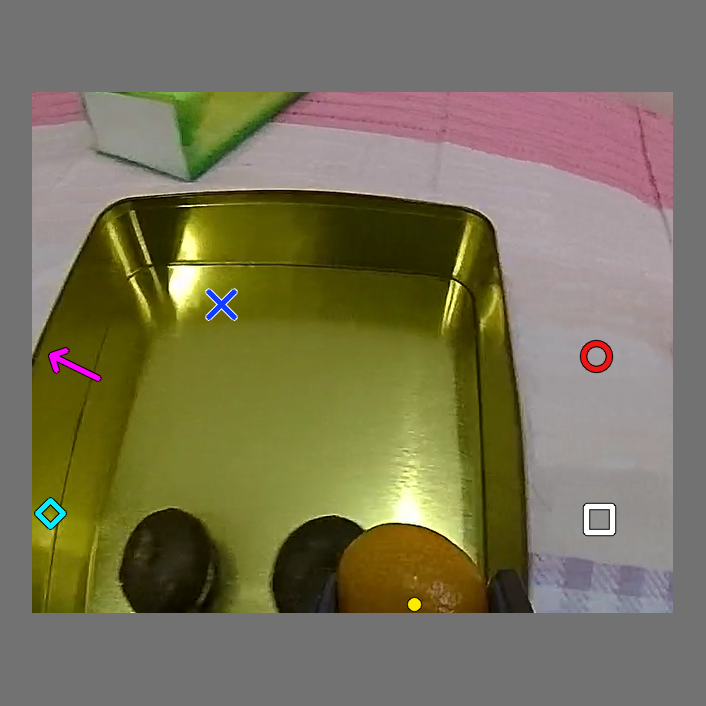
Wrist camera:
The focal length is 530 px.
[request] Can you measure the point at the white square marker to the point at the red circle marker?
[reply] 8.3 cm or so.
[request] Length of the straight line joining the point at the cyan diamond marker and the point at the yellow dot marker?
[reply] Estimated: 15.6 cm.
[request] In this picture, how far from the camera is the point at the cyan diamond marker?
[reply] 17.6 cm.
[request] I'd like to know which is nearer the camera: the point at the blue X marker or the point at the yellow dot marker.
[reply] That's the point at the yellow dot marker.
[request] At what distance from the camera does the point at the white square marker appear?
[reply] Roughly 19.1 cm from the viewpoint.
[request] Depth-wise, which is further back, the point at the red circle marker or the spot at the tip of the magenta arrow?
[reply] I'd go with the point at the red circle marker.
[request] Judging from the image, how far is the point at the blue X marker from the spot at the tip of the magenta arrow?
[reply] I get 8.5 cm.
